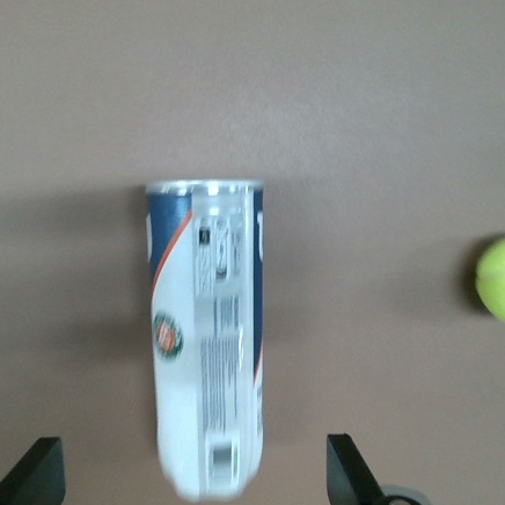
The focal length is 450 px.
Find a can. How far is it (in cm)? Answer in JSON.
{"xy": [205, 222], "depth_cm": 24.2}
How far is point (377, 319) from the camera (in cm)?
34.3
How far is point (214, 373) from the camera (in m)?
0.26
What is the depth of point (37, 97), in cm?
29.4
